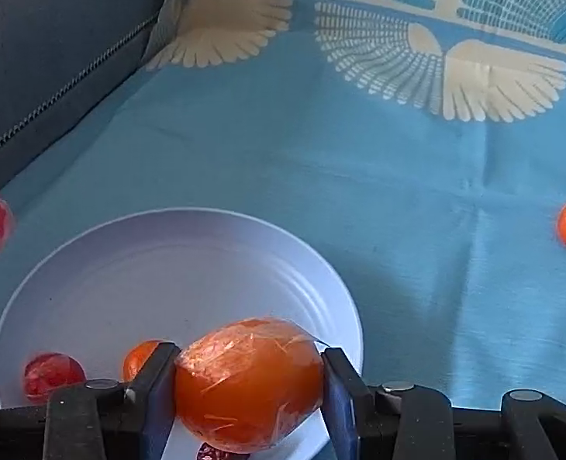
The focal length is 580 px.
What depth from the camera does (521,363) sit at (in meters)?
0.312

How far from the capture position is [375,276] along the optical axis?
0.365 meters

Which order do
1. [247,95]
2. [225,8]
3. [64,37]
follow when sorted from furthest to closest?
[225,8] > [247,95] > [64,37]

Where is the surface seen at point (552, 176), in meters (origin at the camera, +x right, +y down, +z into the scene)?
(0.217, -0.042, 0.432)

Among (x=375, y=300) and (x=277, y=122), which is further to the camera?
(x=277, y=122)

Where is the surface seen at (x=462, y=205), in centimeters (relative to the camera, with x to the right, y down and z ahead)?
(13.1, -1.8, 41.1)

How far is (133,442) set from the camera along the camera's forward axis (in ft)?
0.302

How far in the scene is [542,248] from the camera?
37.9cm

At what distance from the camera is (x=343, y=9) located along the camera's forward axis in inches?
23.30

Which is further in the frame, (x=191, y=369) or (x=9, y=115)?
(x=9, y=115)

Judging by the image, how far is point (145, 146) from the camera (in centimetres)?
44.9

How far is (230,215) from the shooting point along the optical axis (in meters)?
0.365

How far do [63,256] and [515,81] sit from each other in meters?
0.440

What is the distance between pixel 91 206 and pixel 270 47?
280mm

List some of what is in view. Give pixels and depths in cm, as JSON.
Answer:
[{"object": "plate", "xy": [179, 271], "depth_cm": 35.1}, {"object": "wrapped orange fruit", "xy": [249, 395], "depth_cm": 11.9}]

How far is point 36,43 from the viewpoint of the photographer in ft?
1.400

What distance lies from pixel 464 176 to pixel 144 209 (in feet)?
0.790

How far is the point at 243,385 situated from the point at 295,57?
0.491m
